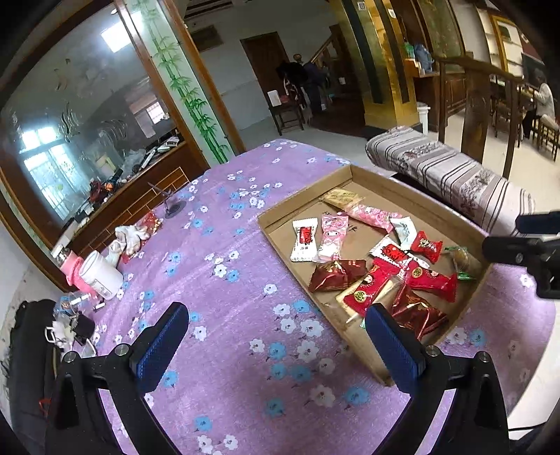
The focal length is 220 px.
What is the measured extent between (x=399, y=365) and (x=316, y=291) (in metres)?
0.172

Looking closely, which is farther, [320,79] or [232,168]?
[320,79]

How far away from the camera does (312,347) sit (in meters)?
0.216

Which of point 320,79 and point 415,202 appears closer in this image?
point 415,202

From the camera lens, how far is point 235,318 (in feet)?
0.911

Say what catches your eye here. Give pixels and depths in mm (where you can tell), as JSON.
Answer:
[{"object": "small black stand", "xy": [172, 207], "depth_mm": 631}, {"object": "shallow cardboard tray", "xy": [402, 198], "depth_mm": 289}, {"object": "purple flowered tablecloth", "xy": [228, 280], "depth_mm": 332}, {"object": "pink bottle", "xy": [71, 267]}, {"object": "black bag", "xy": [32, 343]}]

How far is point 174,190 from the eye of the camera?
1153 mm

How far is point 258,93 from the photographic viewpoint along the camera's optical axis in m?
3.770

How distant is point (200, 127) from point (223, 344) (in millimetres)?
1325

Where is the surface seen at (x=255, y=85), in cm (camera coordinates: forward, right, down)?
(365.3, -45.0, -328.5)

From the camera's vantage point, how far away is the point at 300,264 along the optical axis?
30.2 cm

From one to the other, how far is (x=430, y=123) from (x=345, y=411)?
2.834 metres

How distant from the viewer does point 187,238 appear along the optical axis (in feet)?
1.481

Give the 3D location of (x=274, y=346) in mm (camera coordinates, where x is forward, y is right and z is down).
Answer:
(232, -2, 124)

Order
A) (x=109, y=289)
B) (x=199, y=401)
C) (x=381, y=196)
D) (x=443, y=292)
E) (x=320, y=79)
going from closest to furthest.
(x=443, y=292) < (x=199, y=401) < (x=381, y=196) < (x=109, y=289) < (x=320, y=79)

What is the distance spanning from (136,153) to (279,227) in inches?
50.90

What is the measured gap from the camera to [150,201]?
3.586 ft

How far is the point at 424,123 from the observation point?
5.485 feet
